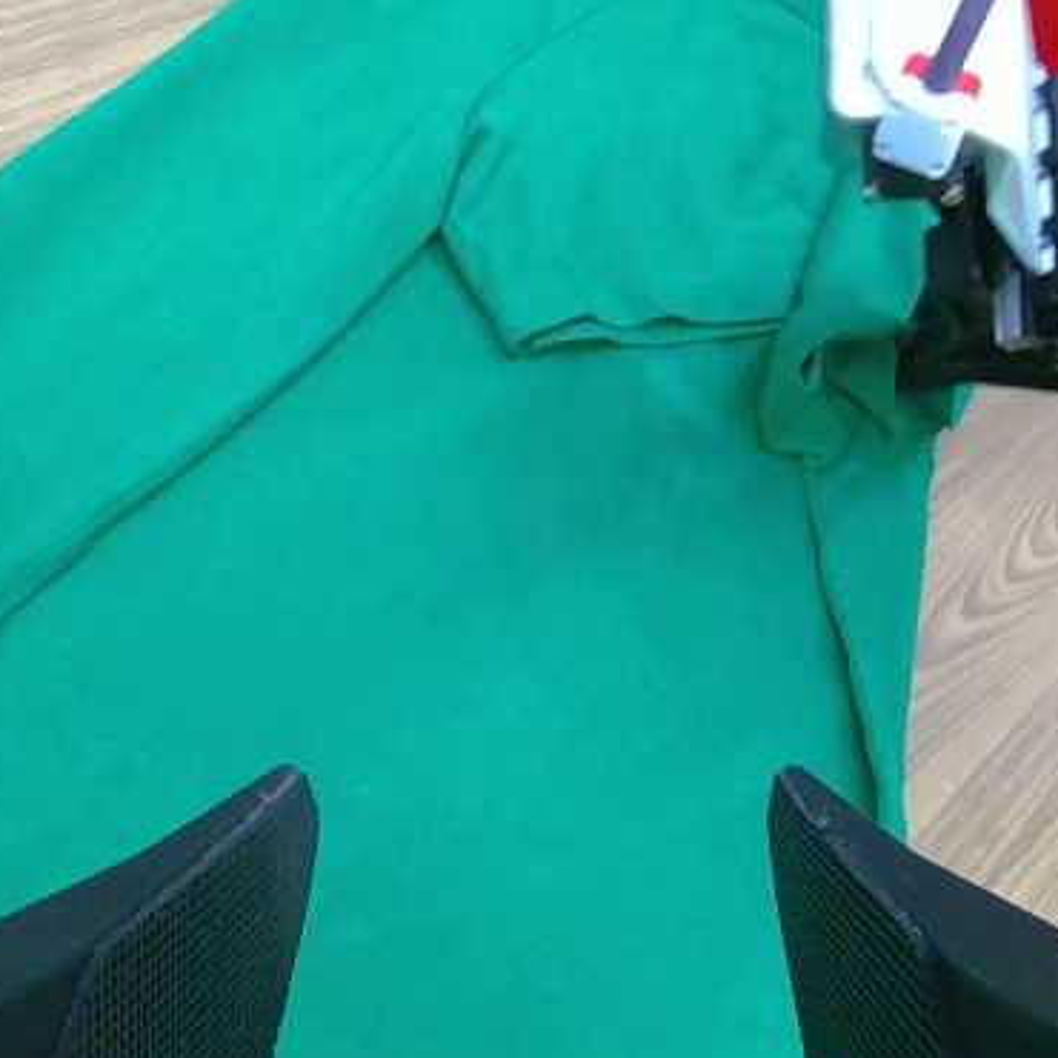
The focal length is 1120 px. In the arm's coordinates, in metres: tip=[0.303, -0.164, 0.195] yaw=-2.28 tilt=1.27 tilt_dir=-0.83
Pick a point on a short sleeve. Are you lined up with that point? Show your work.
Short sleeve: pixel (633, 224)
Spot straight below the gripper: (325, 941)
Offset right in the image ~ 0.088 m
Offset up in the image ~ 0.260 m
Image right, in the arm's axes = (cos(yaw), sin(yaw)) = (cos(-2.28), sin(-2.28)) = (-0.651, -0.759)
Image up, in the arm's axes = (-sin(yaw), cos(yaw)) = (0.759, -0.651)
Move = offset right * image right + offset up * image up = 0.088 * (-0.651, -0.759) + 0.260 * (0.759, -0.651) = (0.140, -0.236) m
Target = tip + move = (0.303, -0.164) + (0.140, -0.236) = (0.443, -0.400) m
Length of the move = sqrt(0.140**2 + (-0.236)**2) = 0.274 m
Lined up (within 0.02 m)? 0.274 >= 0.02, so no
